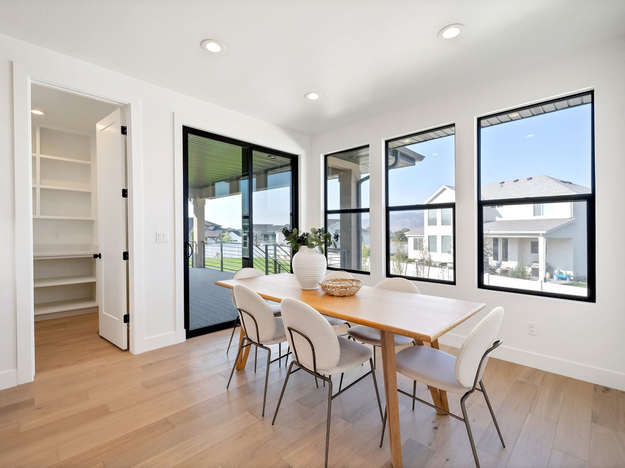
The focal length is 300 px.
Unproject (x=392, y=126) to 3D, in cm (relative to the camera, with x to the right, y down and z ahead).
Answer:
(97, -131, 372)

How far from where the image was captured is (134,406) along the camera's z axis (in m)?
2.04

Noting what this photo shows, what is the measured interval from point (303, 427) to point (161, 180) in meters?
2.61

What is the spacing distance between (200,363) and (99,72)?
2773 mm

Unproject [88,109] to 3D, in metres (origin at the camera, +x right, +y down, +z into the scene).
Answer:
(-2.61, -1.45, 3.47)

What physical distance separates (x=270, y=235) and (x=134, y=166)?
6.25 ft

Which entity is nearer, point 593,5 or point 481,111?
point 593,5

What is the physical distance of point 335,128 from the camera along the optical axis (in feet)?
14.3

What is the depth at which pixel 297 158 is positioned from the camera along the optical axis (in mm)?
4613

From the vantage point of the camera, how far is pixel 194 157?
348 centimetres

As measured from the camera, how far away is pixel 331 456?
1601 mm

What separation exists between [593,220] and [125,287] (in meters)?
4.13

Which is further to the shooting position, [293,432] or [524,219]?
[524,219]

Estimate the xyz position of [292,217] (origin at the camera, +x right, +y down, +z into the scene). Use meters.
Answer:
(-0.30, -0.25, 4.60)

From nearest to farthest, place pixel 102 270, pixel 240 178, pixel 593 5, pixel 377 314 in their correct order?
1. pixel 377 314
2. pixel 593 5
3. pixel 102 270
4. pixel 240 178

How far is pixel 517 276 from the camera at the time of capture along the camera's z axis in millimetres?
2828

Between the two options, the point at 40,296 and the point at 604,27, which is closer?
the point at 604,27

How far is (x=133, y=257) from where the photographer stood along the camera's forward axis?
2.89 m

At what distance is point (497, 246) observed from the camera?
9.63ft

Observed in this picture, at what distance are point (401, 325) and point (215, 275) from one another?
2.75 meters

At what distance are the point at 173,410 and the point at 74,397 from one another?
0.79 metres

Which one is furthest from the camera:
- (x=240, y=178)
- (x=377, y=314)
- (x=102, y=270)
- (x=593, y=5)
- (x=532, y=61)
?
(x=240, y=178)

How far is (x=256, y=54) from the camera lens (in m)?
2.49
